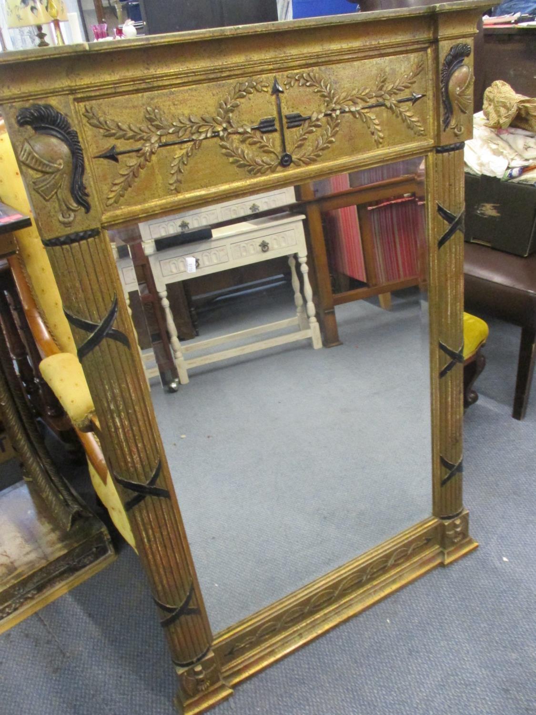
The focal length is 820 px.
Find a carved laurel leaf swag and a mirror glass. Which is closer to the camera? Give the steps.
Carved laurel leaf swag: at (249, 136), depth ≈ 147.5 cm
Mirror glass: at (274, 380), depth ≈ 182.9 cm
Depths: 147.5 < 182.9
Closer to the camera: carved laurel leaf swag
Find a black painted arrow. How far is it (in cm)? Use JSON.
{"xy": [262, 126], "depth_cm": 147.7}
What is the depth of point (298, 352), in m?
1.844
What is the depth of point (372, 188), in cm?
170.7
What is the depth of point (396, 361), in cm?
189.9
